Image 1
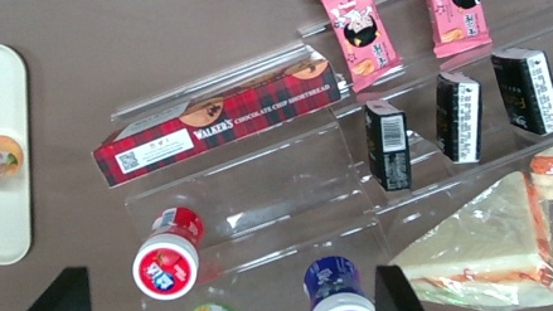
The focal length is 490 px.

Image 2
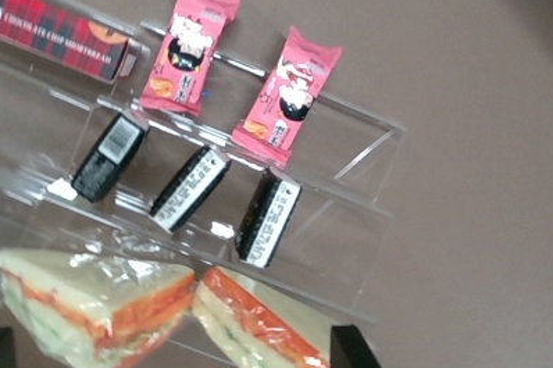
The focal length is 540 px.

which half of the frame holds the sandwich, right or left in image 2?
left

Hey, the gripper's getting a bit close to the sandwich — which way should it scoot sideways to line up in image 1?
right

